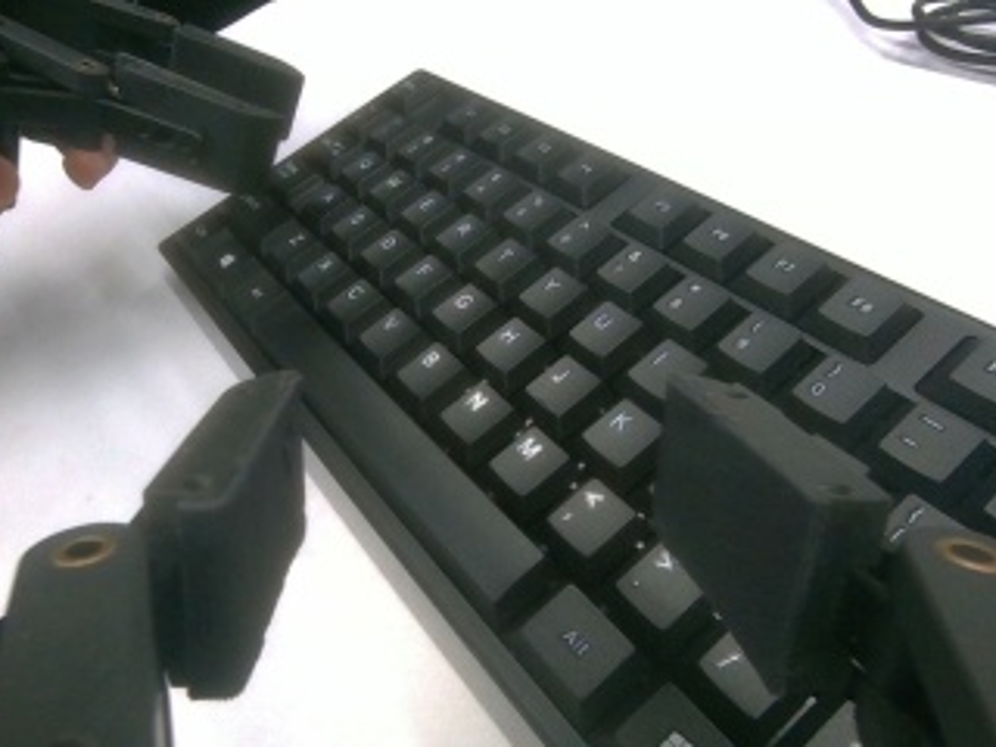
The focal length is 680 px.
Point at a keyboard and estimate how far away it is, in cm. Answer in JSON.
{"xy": [487, 281], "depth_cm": 18.9}
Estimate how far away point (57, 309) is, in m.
0.267
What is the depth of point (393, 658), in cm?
15.2
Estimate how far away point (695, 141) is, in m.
0.236
